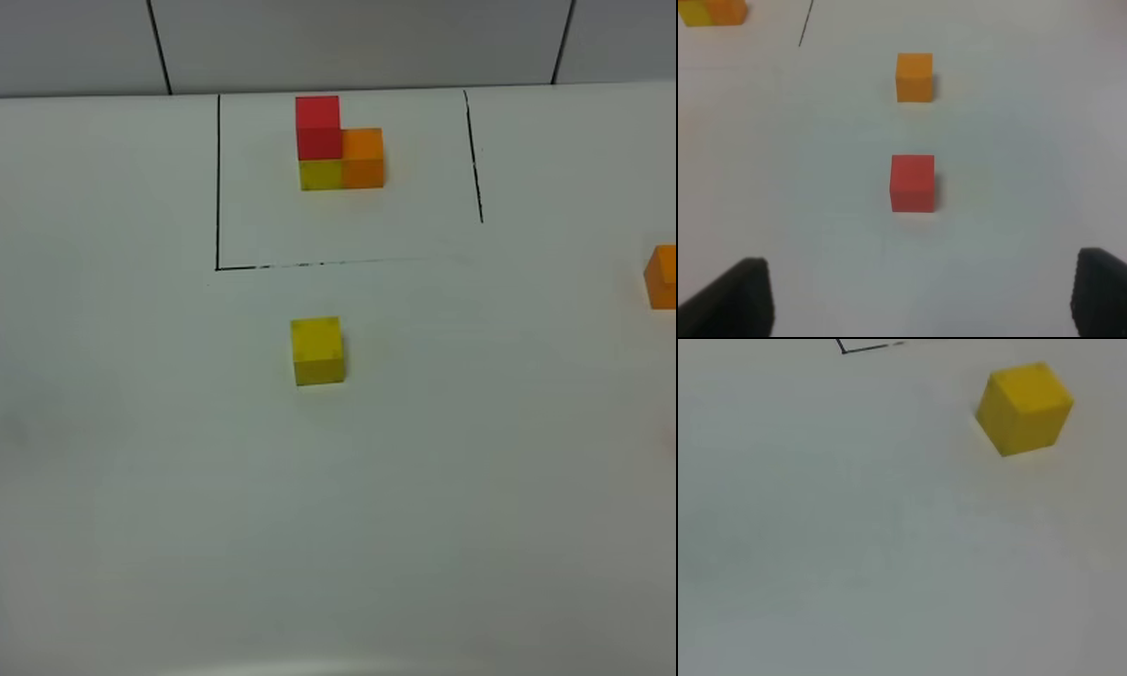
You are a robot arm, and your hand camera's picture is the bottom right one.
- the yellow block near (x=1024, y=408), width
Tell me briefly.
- 6.0 cm wide.
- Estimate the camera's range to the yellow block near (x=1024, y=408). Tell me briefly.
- Roughly 45.0 cm from the viewpoint.
